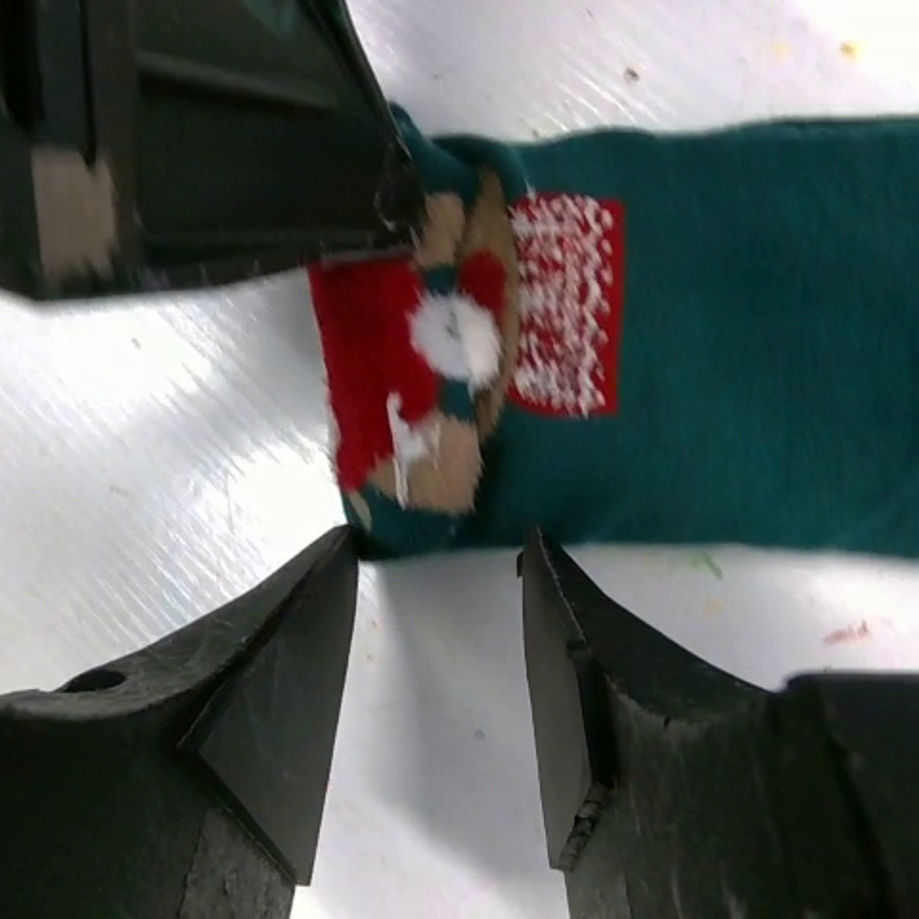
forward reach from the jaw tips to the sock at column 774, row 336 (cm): 2.8
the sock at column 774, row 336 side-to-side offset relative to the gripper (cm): 6.4 to the right
